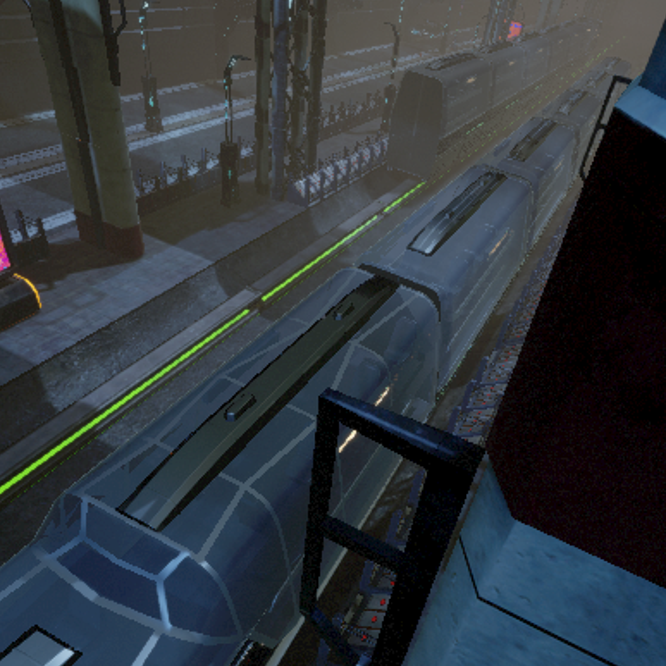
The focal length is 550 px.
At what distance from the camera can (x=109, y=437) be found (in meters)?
14.9

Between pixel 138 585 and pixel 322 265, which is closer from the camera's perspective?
pixel 138 585

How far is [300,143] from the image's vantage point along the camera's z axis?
80.8 ft

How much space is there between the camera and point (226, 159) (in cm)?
2259

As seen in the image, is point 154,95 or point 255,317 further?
point 154,95

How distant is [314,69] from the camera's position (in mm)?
23673

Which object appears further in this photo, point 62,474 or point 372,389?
point 62,474

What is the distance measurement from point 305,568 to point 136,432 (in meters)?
13.0

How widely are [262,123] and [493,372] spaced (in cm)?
1399

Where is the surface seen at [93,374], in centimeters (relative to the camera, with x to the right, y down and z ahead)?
(-641, 121, 1631)

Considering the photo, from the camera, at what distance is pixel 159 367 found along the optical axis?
16184 mm

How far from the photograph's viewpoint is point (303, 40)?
76.6ft

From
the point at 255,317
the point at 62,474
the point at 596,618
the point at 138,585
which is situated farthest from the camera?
the point at 255,317

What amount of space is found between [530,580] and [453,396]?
15231 mm

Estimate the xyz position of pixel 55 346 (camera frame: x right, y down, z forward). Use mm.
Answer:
(-7184, 443, 15968)

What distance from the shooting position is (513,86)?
39.0m

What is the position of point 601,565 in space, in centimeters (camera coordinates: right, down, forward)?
(81, 70, 152)

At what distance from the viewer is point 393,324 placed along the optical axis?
1211 centimetres

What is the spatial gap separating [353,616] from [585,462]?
33.2 ft

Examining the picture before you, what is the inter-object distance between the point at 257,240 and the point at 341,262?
3.53 meters

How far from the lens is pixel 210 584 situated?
24.4 ft

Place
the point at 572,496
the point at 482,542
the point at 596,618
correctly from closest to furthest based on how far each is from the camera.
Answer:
1. the point at 572,496
2. the point at 596,618
3. the point at 482,542

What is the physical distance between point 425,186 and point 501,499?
30.7m
